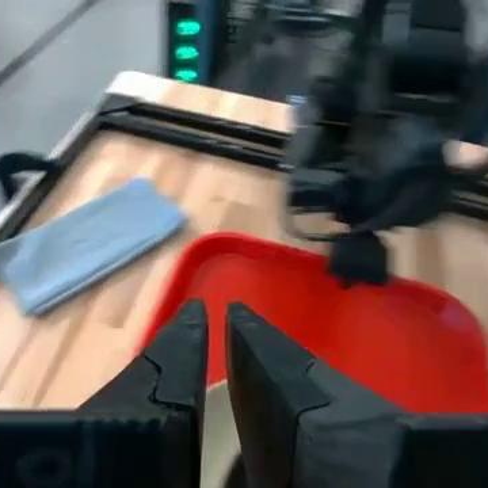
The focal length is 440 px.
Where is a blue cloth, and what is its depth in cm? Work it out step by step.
Position in the image: (52, 262)
Edge pixels: (7, 286), (159, 194)
Span in pixels = sqrt((159 - 7)^2 + (286 - 194)^2) = 178 px
Real span ≈ 23.7 cm
Depth = focal length * real span / span in pixels = 440 * 23.7 / 178 = 58.6 cm
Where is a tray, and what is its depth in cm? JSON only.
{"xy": [392, 332], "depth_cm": 50.8}
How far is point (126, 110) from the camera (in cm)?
75.4
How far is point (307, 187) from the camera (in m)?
0.468
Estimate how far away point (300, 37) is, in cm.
258.6
